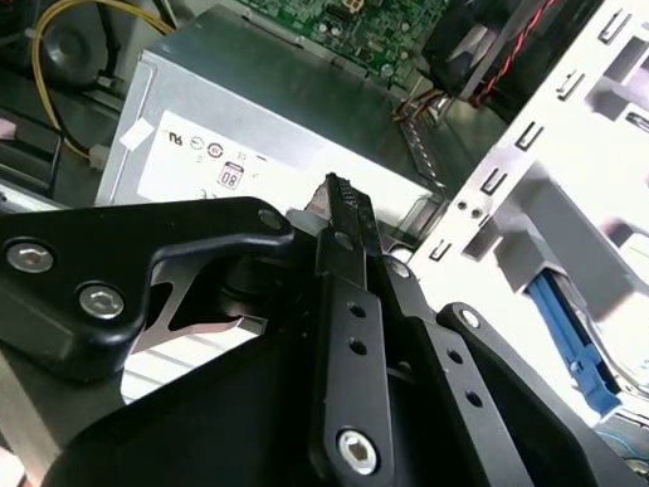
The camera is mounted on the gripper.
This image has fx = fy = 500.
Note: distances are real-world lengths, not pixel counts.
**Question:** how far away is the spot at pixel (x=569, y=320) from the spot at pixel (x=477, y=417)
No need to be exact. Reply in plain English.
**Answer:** Looks like 300 millimetres.

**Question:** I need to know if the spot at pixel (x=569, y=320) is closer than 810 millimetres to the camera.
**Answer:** Yes.

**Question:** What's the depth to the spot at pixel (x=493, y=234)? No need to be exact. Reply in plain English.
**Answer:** The camera is 369 millimetres from the spot at pixel (x=493, y=234).

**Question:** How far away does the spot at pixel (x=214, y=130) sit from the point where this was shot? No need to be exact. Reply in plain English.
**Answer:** Roughly 205 millimetres.

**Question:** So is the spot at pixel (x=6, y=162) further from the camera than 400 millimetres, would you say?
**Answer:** No.

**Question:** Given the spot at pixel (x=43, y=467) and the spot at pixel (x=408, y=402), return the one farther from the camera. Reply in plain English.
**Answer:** The spot at pixel (x=408, y=402) is further away.

